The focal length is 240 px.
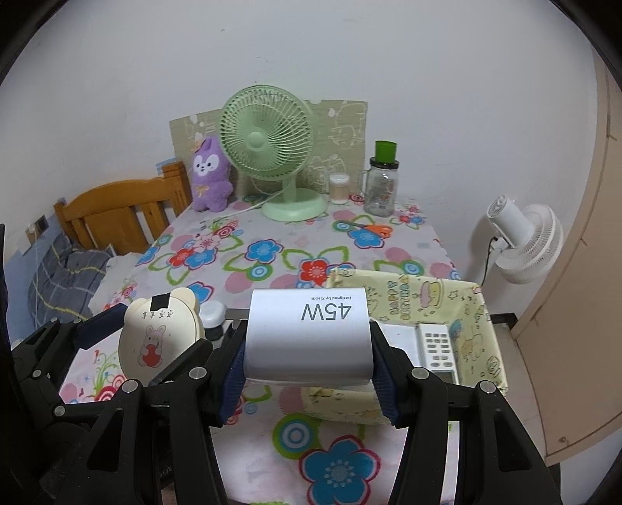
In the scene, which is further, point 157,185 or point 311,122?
point 157,185

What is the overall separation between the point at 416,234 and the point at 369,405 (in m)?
0.446

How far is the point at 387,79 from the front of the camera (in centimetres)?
46.3

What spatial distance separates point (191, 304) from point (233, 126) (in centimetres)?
40.8

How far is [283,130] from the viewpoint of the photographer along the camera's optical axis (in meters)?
0.395

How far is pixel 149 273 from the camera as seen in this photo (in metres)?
0.439

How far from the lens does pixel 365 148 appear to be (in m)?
0.603

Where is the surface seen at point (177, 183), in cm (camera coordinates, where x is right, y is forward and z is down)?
(-42.1, 65.1, -26.5)

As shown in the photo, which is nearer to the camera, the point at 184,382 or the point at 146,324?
the point at 184,382

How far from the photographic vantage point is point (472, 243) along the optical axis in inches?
29.60

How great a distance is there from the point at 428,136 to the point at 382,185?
24.6 centimetres

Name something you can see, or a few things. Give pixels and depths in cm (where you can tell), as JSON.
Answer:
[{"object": "white remote", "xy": [437, 348], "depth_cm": 26.1}, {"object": "white floor fan", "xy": [520, 241]}, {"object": "yellow patterned fabric box", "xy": [472, 321], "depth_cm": 23.6}]

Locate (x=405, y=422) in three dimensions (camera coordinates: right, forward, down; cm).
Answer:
(3.1, 6.1, 5.1)

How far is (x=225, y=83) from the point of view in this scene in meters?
0.493

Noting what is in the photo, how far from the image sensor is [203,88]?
0.498 meters

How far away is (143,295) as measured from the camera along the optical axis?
1.276 ft

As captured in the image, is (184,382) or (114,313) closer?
(184,382)

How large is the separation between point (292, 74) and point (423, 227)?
526mm
